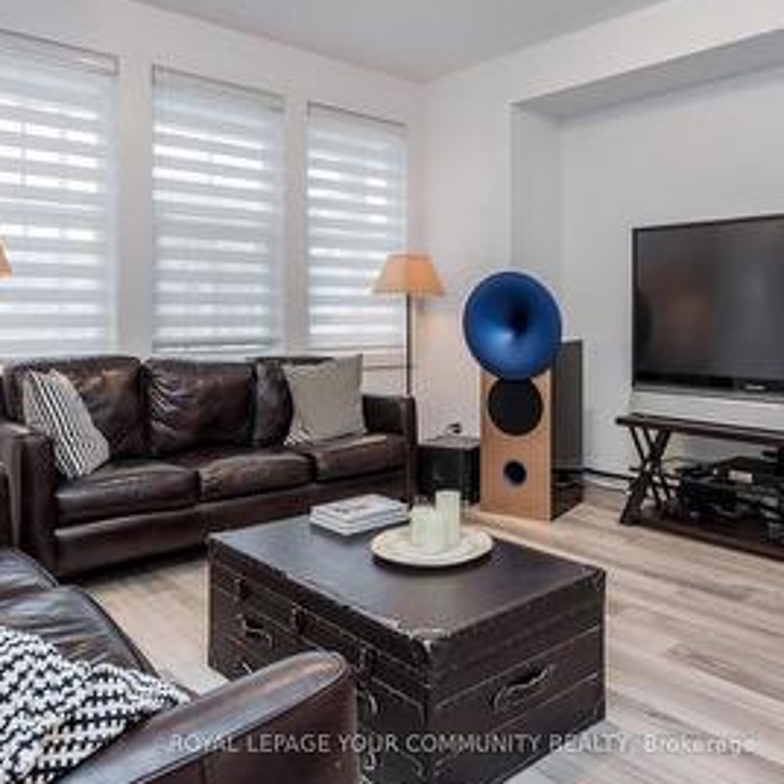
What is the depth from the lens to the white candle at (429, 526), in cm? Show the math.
Edge pixels: (427, 505), (427, 552)
Physical span across the line of sight ≈ 12.0 cm
Span in pixels = 552 - 505 = 47 px
Focal length ≈ 740 px
Distance = focal length * physical span / span in pixels = 740 * 12.0 / 47 = 188.9 cm
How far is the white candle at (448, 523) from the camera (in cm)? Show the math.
Edge pixels: (447, 489), (449, 549)
Physical span across the line of sight ≈ 15.5 cm
Span in pixels = sqrt((449 - 447)^2 + (549 - 489)^2) = 60 px
Distance = focal length * physical span / span in pixels = 740 * 15.5 / 60 = 191.2 cm
